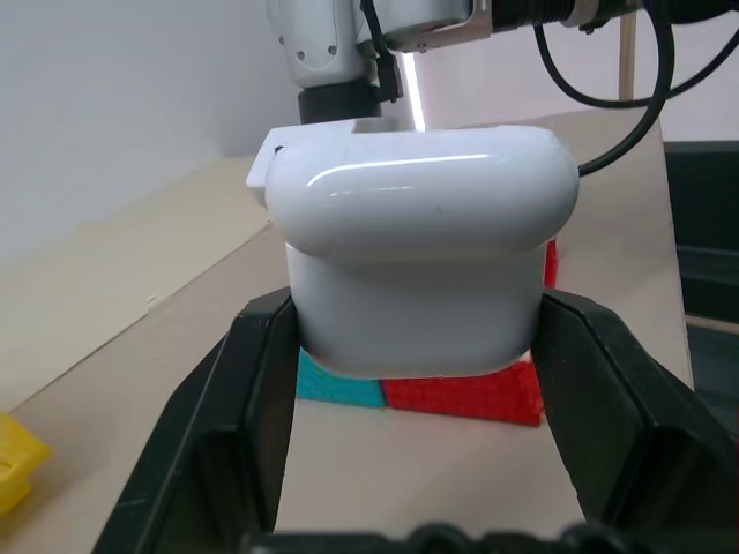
<question>what depth is the spot at pixel (454, 236) at
(Unit: inches)</question>
<answer>2.7 in</answer>
<question>Work out how far the spot at pixel (422, 327) is from the camera's viewpoint. (Unit: inches)</question>
<answer>3.4 in</answer>
<question>Depth order question: does the spot at pixel (258, 247) come after the spot at pixel (239, 332) going away from the camera? (yes/no)</question>
<answer>yes</answer>
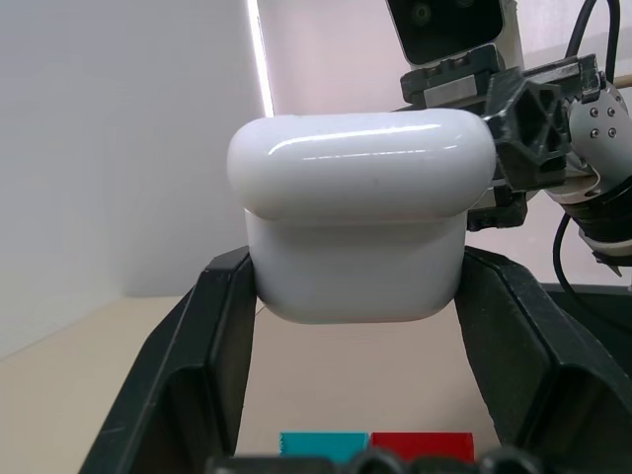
<question>what depth is the spot at pixel (215, 394) at
(Unit: inches)</question>
<answer>2.5 in</answer>
<question>Work out how far the spot at pixel (356, 224) is from the camera's viewpoint. (Unit: inches)</question>
<answer>3.1 in</answer>
<question>Depth order question: does the spot at pixel (556, 346) come after the spot at pixel (556, 122) going away from the camera? (yes/no)</question>
<answer>no</answer>
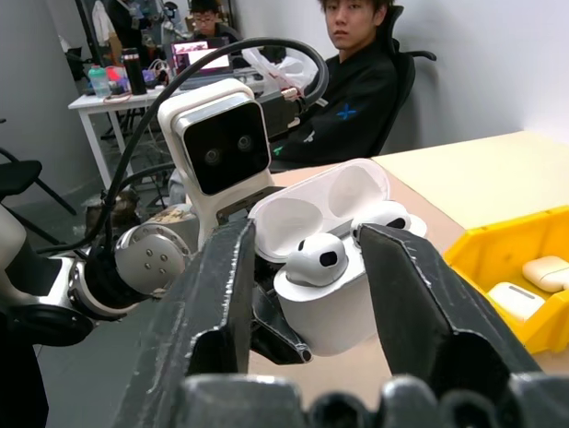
<question>what depth is the spot at pixel (313, 320) at
(Unit: inches)</question>
<answer>4.7 in</answer>
<question>Work out how far the spot at pixel (547, 261) is from the camera's viewpoint. (Unit: inches)</question>
<answer>15.3 in</answer>
<question>Depth order question: does the spot at pixel (203, 192) come after the spot at pixel (454, 280) going away from the camera? (yes/no)</question>
<answer>yes</answer>
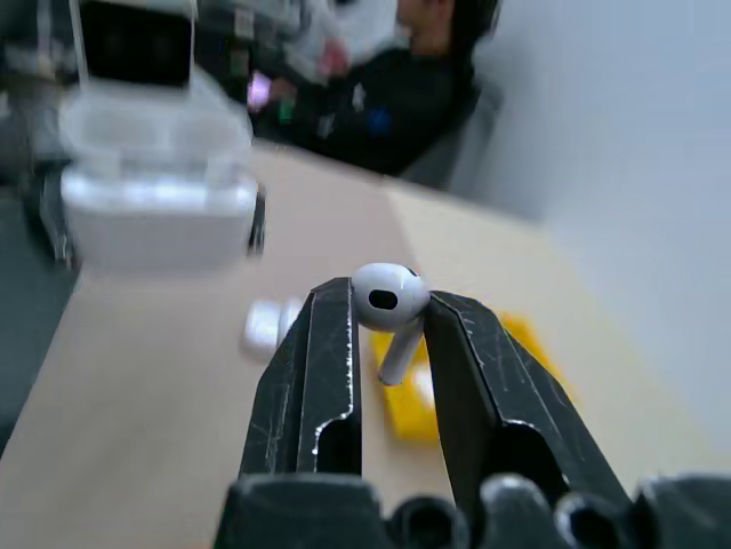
<question>what depth is the spot at pixel (353, 375) at
(Unit: inches)</question>
<answer>2.5 in</answer>
<question>Work out how far the spot at pixel (254, 209) is from the camera's viewpoint. (Unit: inches)</question>
<answer>5.5 in</answer>
<question>Depth order question: does the spot at pixel (241, 146) come after the spot at pixel (257, 328) going away from the camera? (yes/no)</question>
<answer>no</answer>
